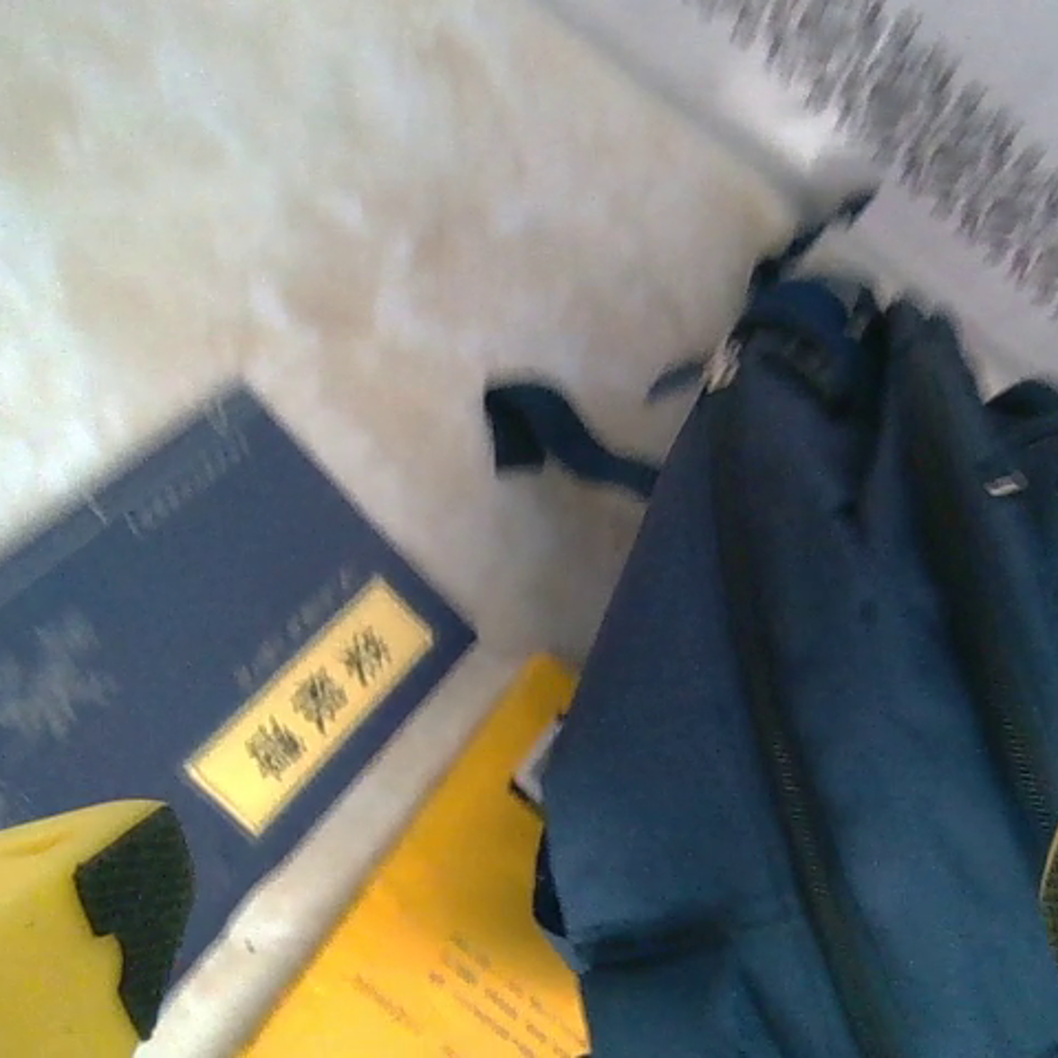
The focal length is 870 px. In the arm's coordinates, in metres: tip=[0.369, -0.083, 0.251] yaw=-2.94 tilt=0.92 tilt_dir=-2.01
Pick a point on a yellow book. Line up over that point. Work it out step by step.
Yellow book: at (439, 968)
Spot straight below the gripper: (166, 780)
Gap right in the picture ≈ 0.096 m
Gap up in the picture ≈ -0.066 m
Picture right, in the arm's axes = (cos(yaw), sin(yaw)) = (cos(-2.94), sin(-2.94)) = (-0.980, -0.200)
Picture up, in the arm's axes = (-sin(yaw), cos(yaw)) = (0.200, -0.980)
Move = gap right × picture right + gap up × picture up = 0.096 × (-0.980, -0.200) + (-0.066) × (0.200, -0.980) = (-0.107, 0.045) m
New position = tip + move = (0.369, -0.083) + (-0.107, 0.045) = (0.262, -0.038) m
Distance to move = √((-0.107)² + 0.045²) = 0.116 m
Lined up before the move (within 0.02 m)? 0.116 ≥ 0.02, so no
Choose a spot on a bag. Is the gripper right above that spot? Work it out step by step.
Bag: at (871, 821)
Spot straight below the gripper: (166, 780)
Gap right in the picture ≈ 0.132 m
Gap up in the picture ≈ -0.007 m
Picture right, in the arm's axes = (cos(yaw), sin(yaw)) = (cos(-2.94), sin(-2.94)) = (-0.980, -0.200)
Picture up, in the arm's axes = (-sin(yaw), cos(yaw)) = (0.200, -0.980)
Move = gap right × picture right + gap up × picture up = 0.132 × (-0.980, -0.200) + (-0.007) × (0.200, -0.980) = (-0.131, -0.020) m
New position = tip + move = (0.369, -0.083) + (-0.131, -0.020) = (0.238, -0.103) m
Distance to move = √((-0.131)² + (-0.020)²) = 0.133 m
Lined up (within 0.02 m)? 0.133 ≥ 0.02, so no
